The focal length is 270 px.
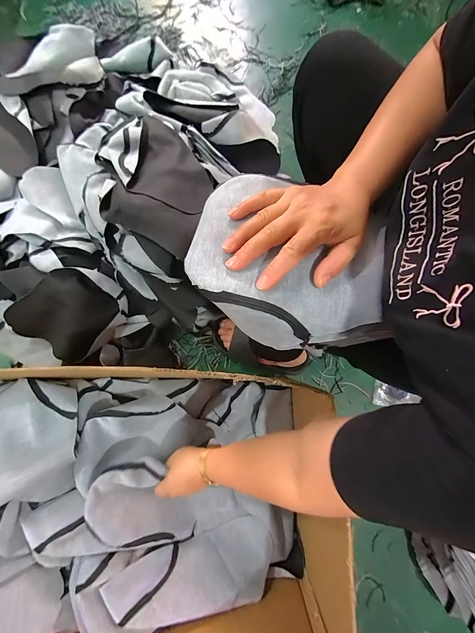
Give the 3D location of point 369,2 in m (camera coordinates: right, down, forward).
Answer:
(0.468, -1.113, 0.940)

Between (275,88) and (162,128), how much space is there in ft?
1.736

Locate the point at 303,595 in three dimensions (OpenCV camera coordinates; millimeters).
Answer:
(121, 509, 496)

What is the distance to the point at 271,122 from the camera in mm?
853

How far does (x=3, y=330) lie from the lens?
2.206ft

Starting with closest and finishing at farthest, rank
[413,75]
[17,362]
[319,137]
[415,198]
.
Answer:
[415,198], [413,75], [319,137], [17,362]

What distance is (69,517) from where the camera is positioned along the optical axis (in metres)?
0.455

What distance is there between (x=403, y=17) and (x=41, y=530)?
1755 mm

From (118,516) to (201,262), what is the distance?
459 mm

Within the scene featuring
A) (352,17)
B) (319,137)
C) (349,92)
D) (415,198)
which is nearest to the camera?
(415,198)

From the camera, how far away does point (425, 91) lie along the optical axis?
273 mm

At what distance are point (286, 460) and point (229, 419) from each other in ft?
1.037

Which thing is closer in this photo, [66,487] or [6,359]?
[66,487]

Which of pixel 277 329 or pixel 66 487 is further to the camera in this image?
pixel 66 487

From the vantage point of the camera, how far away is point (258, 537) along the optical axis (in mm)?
553

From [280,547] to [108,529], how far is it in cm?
36.7

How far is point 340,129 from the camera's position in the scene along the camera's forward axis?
446 millimetres

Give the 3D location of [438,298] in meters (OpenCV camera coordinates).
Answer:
(0.171, -0.016, 0.230)

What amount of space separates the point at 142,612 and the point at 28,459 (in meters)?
0.304

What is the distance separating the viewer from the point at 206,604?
48.0cm

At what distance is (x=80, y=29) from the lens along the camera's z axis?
0.825 m

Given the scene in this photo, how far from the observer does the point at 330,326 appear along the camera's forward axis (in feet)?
0.891

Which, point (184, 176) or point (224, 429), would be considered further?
point (224, 429)
